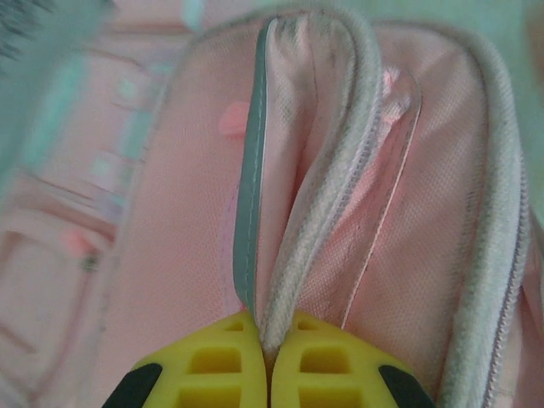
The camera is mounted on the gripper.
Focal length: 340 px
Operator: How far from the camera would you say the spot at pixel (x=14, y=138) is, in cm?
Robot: 35.7
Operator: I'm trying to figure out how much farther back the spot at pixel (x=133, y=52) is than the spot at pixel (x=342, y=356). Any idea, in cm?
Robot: 27.7
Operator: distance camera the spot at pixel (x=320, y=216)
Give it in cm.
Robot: 7.8
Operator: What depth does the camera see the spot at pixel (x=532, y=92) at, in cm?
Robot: 26.6
